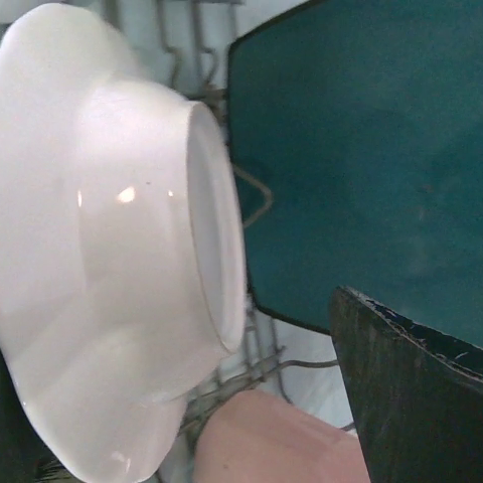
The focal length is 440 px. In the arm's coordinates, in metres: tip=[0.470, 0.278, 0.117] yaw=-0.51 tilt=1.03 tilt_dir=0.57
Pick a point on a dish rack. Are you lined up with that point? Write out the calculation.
Dish rack: pixel (257, 366)
Where the gripper would land, going straight down: (83, 273)
Gap right in the image ≈ 0.129 m
Gap up in the image ≈ -0.077 m
Image right, in the arm's axes = (cos(yaw), sin(yaw)) = (cos(-0.51), sin(-0.51)) = (0.873, -0.488)
Image up, in the arm's axes = (-sin(yaw), cos(yaw)) = (0.488, 0.873)
Move = gap right × image right + gap up × image up = 0.129 × (0.873, -0.488) + (-0.077) × (0.488, 0.873) = (0.075, -0.130) m
Target = tip + move = (0.470, 0.278) + (0.075, -0.130) = (0.545, 0.148) m
Length of the move = √(0.075² + (-0.130)²) = 0.150 m
Lined up (within 0.02 m)? 0.150 ≥ 0.02, so no
